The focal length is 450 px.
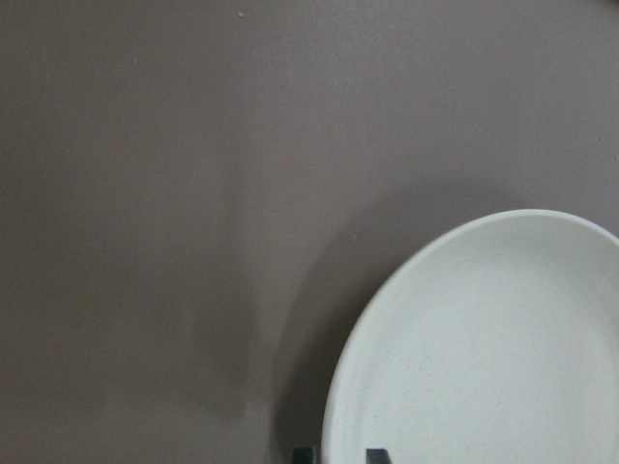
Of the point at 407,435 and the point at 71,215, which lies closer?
the point at 71,215

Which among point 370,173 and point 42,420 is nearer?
point 42,420

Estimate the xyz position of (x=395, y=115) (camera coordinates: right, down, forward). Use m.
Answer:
(0.040, -0.056, 0.211)

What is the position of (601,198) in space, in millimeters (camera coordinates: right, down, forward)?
(164, -20, 253)

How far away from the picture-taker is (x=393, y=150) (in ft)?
0.688

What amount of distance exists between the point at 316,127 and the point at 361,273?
6.8cm

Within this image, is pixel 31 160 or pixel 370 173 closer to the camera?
pixel 31 160

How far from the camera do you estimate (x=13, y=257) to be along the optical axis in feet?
0.514

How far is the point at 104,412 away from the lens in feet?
0.539

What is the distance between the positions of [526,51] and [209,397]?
23.3 cm

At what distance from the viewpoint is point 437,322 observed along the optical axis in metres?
0.209

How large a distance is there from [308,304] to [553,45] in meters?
0.198

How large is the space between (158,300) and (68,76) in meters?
0.089

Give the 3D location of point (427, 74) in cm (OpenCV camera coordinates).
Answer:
(5.7, -7.7, 21.8)

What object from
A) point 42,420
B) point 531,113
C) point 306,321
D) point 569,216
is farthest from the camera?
point 531,113

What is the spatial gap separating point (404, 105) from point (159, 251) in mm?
129

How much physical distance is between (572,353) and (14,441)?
0.832 feet

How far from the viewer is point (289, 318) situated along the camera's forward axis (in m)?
0.189

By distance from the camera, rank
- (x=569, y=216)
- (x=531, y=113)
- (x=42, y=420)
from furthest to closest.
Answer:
(x=531, y=113) → (x=569, y=216) → (x=42, y=420)

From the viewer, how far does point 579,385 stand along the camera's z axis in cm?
23.7

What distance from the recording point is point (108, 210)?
0.168 metres

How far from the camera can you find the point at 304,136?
195 millimetres

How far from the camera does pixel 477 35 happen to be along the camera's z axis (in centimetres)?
22.9
